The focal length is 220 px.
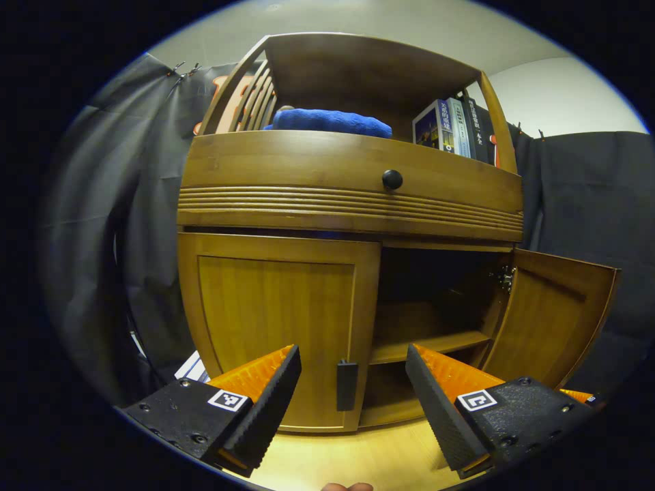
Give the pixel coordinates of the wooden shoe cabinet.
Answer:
(349, 204)

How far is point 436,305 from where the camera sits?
1.842 feet

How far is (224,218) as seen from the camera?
25.0 cm

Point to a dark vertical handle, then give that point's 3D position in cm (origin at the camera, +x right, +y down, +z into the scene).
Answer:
[346, 385], at (2.1, 24.4, 27.0)

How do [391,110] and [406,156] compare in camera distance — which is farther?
[391,110]

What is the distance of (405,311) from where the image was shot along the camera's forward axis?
0.53 m

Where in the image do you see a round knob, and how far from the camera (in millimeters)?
(392,180), 242 millimeters

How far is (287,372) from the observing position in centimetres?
11.2

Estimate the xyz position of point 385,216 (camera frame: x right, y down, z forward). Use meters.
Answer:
(0.072, -0.041, 0.261)

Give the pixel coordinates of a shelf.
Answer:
(428,344)

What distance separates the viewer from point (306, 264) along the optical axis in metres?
0.27

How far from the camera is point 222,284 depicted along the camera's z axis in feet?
0.87

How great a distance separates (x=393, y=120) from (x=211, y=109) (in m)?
0.55

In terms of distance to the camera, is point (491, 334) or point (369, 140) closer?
point (369, 140)

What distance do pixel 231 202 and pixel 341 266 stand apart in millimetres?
166

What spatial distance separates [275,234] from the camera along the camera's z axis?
0.877ft

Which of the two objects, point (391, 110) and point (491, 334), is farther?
point (391, 110)

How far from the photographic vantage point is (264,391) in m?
0.08

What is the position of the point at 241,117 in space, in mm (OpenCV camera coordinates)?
(-202, -318, 378)

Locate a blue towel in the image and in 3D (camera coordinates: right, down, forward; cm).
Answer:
(329, 122), at (-0.4, -19.7, 26.4)

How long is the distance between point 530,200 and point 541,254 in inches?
21.16

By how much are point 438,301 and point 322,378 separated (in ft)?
1.43

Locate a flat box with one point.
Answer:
[194, 368]
